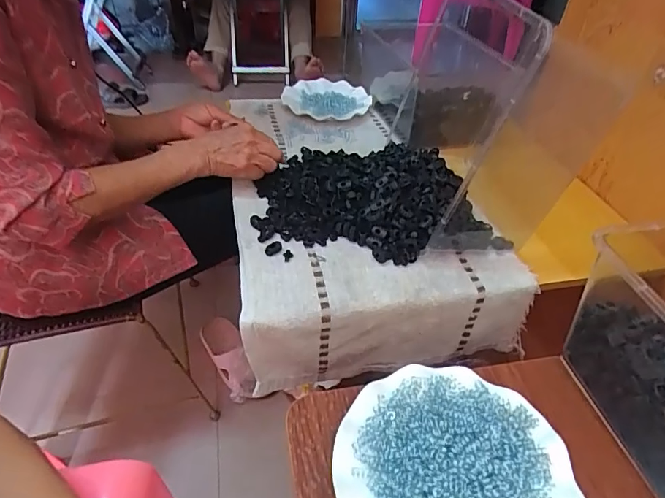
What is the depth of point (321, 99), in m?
0.92
